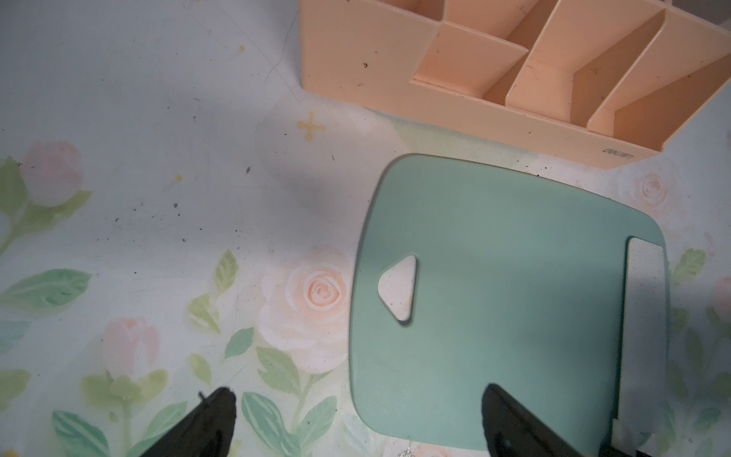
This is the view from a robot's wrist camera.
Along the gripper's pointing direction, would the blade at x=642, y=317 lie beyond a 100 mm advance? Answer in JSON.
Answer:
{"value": true}
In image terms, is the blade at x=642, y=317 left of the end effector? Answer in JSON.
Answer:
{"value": false}
